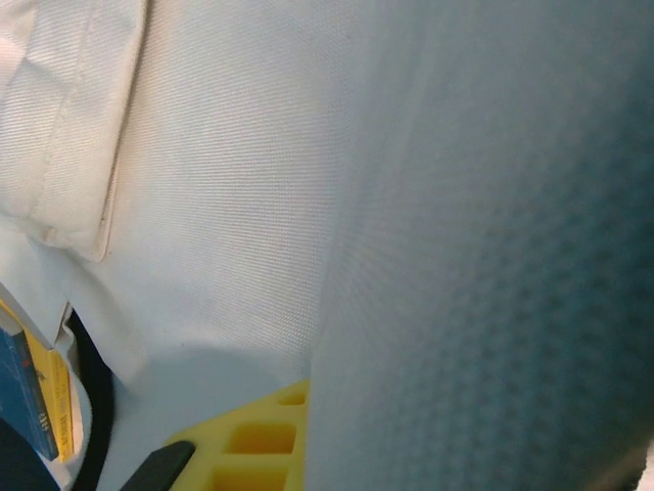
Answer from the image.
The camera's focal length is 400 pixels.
depth from camera for the spot at (51, 377)
(Unit: m)
0.336 meters
Which has more distance from the camera: the spot at (134, 54) or the spot at (13, 345)?
the spot at (13, 345)
What is the direct line distance between the spot at (13, 345) and the spot at (159, 198) in m?
0.285 meters
How far off is the spot at (212, 241) from the spot at (134, 54) in m?
0.069 meters
